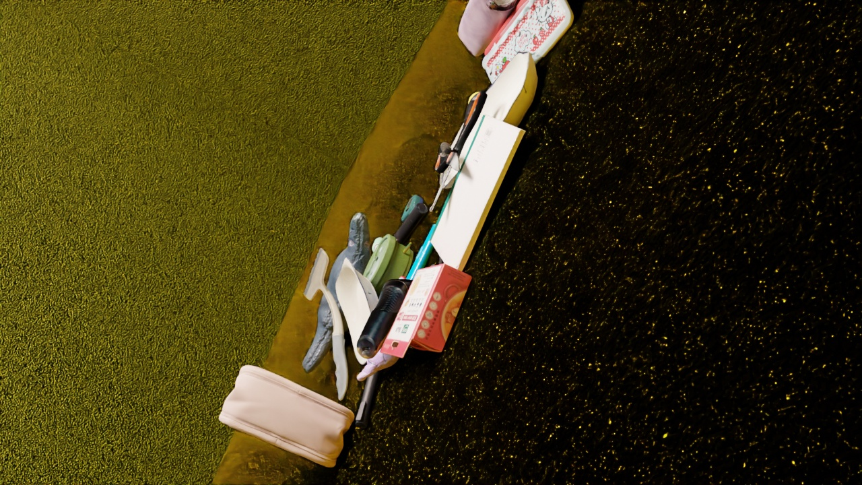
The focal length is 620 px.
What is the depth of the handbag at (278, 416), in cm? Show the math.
Edges: (228, 395), (343, 443)
Real size across the line of sight: about 20.5 cm
Apparent size = sqrt((343 - 228)^2 + (443 - 395)^2) = 125 px
Depth = focal length * real size / apparent size = 620 * 20.5 / 125 = 101.7 cm
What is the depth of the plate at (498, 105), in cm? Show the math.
Edges: (530, 54), (440, 188)
Real size across the line of sight: about 25.4 cm
Apparent size = sqrt((530 - 440)^2 + (188 - 54)^2) = 161 px
Depth = focal length * real size / apparent size = 620 * 25.4 / 161 = 97.8 cm
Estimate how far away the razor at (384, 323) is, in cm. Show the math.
Edges: (401, 278), (363, 357)
Real size across the line of sight: about 12.7 cm
Apparent size = sqrt((401 - 363)^2 + (357 - 278)^2) = 88 px
Depth = focal length * real size / apparent size = 620 * 12.7 / 88 = 89.5 cm
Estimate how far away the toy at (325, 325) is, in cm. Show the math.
Edges: (367, 221), (305, 371)
Real size across the line of sight: about 33.4 cm
Apparent size = sqrt((367 - 305)^2 + (371 - 221)^2) = 162 px
Depth = focal length * real size / apparent size = 620 * 33.4 / 162 = 127.8 cm
